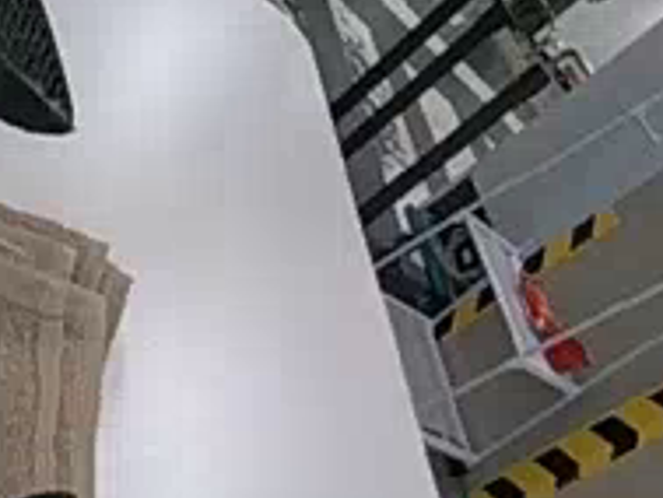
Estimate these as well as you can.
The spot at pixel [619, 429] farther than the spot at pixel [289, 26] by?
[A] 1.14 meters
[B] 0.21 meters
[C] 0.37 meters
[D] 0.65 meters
A
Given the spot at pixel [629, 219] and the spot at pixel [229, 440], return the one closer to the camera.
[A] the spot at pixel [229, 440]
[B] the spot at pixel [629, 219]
A
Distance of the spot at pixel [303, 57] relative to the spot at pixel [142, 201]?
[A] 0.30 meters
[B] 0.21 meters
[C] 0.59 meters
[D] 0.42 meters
D
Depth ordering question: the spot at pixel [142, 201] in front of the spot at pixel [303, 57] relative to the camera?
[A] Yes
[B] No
A
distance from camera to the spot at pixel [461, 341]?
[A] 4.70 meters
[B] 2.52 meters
B
